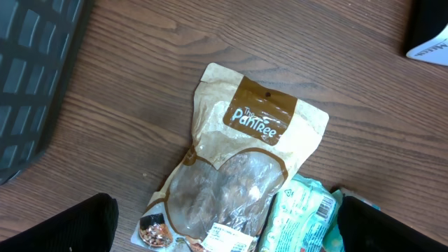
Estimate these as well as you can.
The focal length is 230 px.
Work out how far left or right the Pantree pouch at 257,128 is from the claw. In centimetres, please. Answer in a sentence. To be in line with the Pantree pouch at 257,128, the fingertips should slide 3.6 cm to the right.
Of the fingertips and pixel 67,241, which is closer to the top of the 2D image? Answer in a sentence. The fingertips are closer to the top edge than pixel 67,241.
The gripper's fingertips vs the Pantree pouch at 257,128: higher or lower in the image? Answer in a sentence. In the image, the gripper's fingertips appear lower than the Pantree pouch at 257,128.
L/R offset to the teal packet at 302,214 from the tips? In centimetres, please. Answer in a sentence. For the fingers to line up with the teal packet at 302,214, the hand should shift 9.4 cm to the right.
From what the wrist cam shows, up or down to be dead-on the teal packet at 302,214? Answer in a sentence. Per the wrist feed, pointing the jaws at the teal packet at 302,214 needs a move down.
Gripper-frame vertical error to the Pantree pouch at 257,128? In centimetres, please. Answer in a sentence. The up/down offset of the Pantree pouch at 257,128 from the tool axis, in the end effector's frame, is 4.0 cm down.
